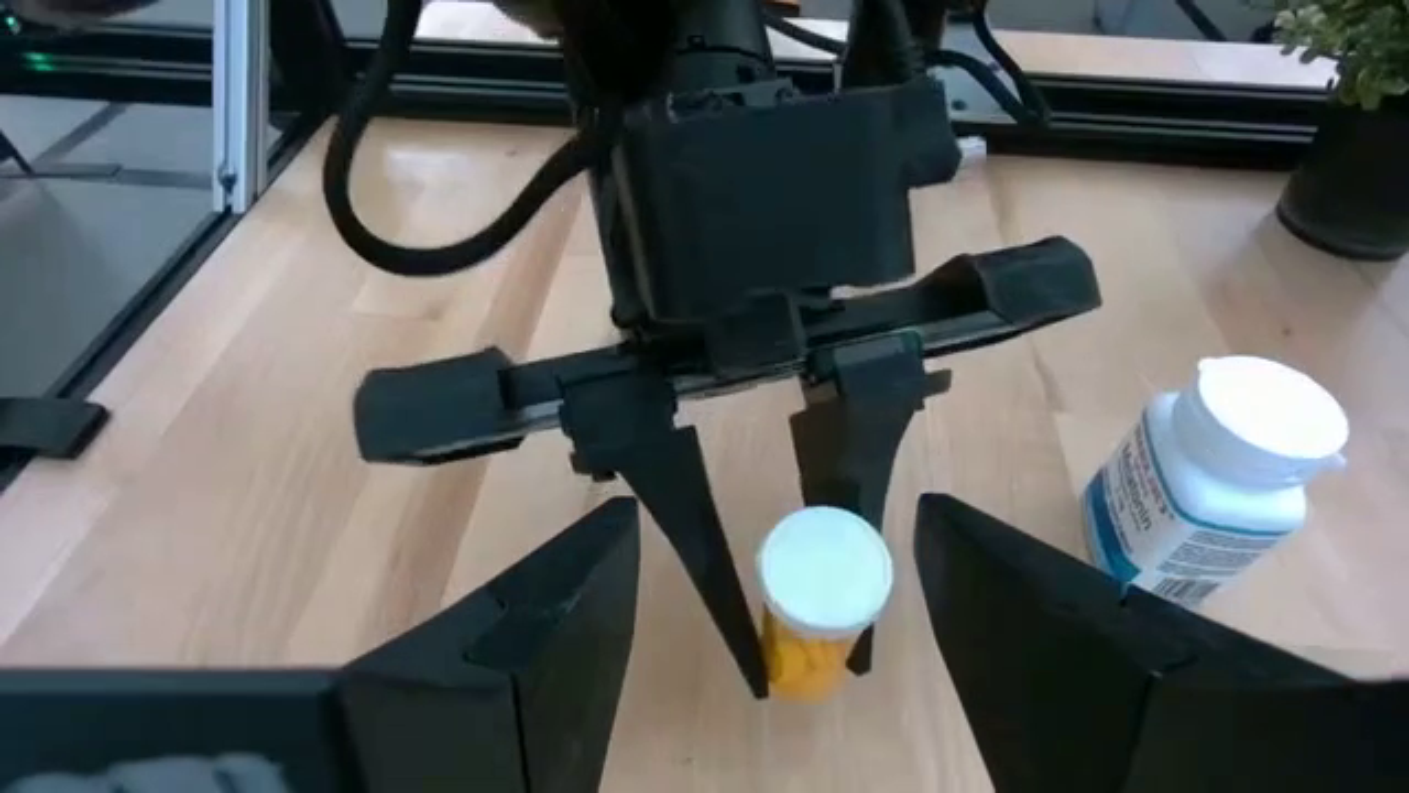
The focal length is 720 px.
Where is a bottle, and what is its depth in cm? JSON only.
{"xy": [820, 600], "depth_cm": 13.6}
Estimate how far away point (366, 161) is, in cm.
43.1
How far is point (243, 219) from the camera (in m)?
0.39
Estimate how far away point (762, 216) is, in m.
0.12
